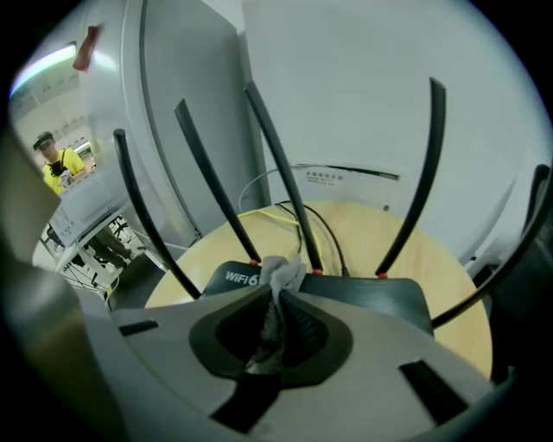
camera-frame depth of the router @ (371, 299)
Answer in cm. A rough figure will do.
10 cm
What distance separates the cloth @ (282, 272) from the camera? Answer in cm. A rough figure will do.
11 cm
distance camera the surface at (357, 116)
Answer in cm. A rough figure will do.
24 cm
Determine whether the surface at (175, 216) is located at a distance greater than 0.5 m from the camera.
no
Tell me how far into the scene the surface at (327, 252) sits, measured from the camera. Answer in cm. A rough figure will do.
21 cm
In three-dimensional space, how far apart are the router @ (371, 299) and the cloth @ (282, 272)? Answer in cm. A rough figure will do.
10 cm
